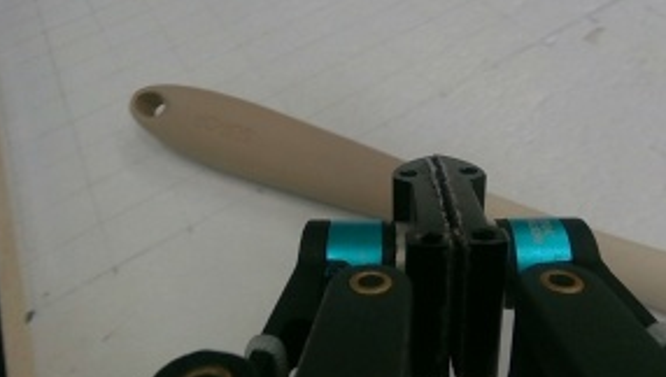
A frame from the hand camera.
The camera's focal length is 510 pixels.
Question: Could you estimate how far pixel (x=157, y=126) is from the camera (cm)? Answer in a sentence.
Answer: In this image, the depth of pixel (x=157, y=126) is roughly 17.8 cm.

Question: Pixel (x=299, y=229) and pixel (x=618, y=250): which is further from the camera? Answer in a sentence.
Answer: When pixel (x=299, y=229) and pixel (x=618, y=250) are compared by camera distance, the farther is pixel (x=299, y=229).

Question: Quick one: depth of the spatula handle near (x=261, y=143) (cm)? Answer in a sentence.
Answer: In camera coordinates, the spatula handle near (x=261, y=143) has a depth of 16.4 cm.

Question: what depth is pixel (x=643, y=115) at
(in cm) Answer in a sentence.
Answer: Pixel (x=643, y=115) appears at a camera distance of 15.3 cm.

Question: Tell me if pixel (x=168, y=3) is nearer to the camera than 10 cm.
Answer: nope

Question: What is the depth value of pixel (x=208, y=282) (cm)? Answer in a sentence.
Answer: Seen from the camera, pixel (x=208, y=282) lies at a depth of 14.7 cm.

Question: Report the depth value at pixel (x=334, y=271). (in cm) Answer in a sentence.
Answer: The depth of pixel (x=334, y=271) is 7.7 cm.

